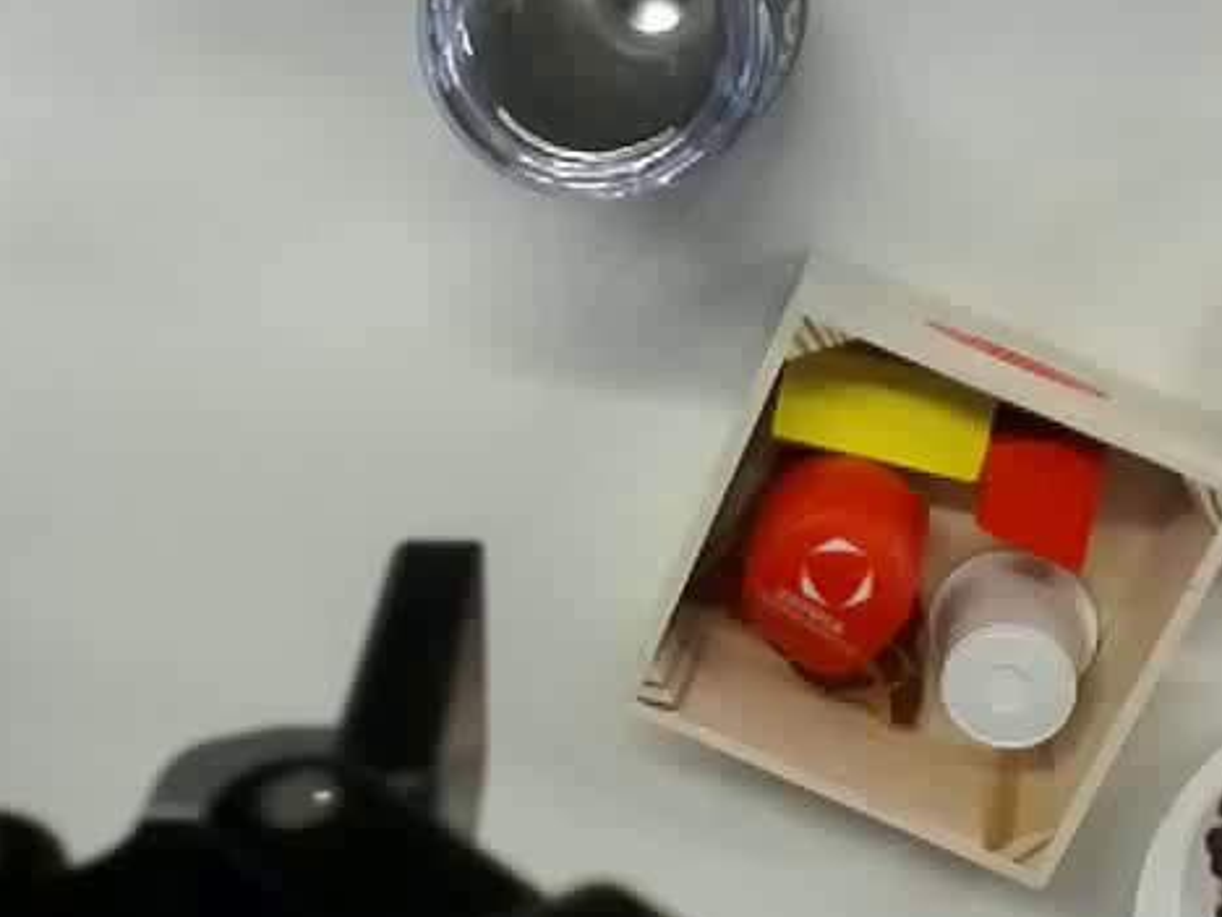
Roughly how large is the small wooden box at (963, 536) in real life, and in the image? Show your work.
True size ≈ 14.3 cm
Endpoints: (849, 802), (1045, 349)
Apparent size = √((1045 - 849)² + (802 - 349)²) = 494 px
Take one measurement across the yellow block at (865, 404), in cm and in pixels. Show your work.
True size ≈ 6.0 cm
Endpoints: (779, 384), (987, 434)
Apparent size = √((987 - 779)² + (434 - 384)²) = 214 px
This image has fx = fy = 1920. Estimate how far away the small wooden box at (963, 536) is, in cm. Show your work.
Distance = focal length × true size / apparent size = 1920 × 14.3 / 494 = 55.6 cm
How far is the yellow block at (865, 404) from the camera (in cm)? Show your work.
Distance = focal length × true size / apparent size = 1920 × 6.0 / 214 = 53.8 cm
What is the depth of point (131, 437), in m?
0.62
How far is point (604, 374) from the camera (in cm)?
58.7
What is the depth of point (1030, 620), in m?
0.54
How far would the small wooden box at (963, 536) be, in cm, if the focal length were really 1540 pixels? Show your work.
Distance = focal length × true size / apparent size = 1540 × 14.3 / 494 = 44.6 cm
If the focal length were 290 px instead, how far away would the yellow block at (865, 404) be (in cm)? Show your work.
Distance = focal length × true size / apparent size = 290 × 6.0 / 214 = 8.1 cm
